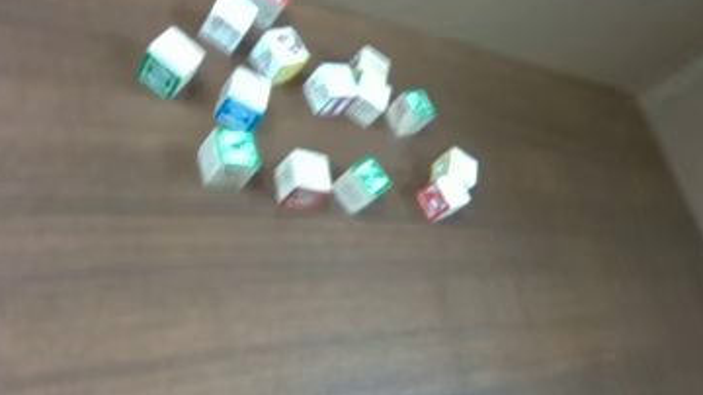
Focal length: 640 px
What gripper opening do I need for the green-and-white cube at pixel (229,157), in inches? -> ~1.7 in
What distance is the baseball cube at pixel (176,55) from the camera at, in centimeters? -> ~43.5 cm
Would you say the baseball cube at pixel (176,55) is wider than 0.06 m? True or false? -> false
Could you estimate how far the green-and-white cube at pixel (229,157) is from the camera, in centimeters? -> ~42.8 cm
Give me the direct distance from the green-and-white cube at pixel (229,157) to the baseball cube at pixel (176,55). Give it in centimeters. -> ~8.1 cm
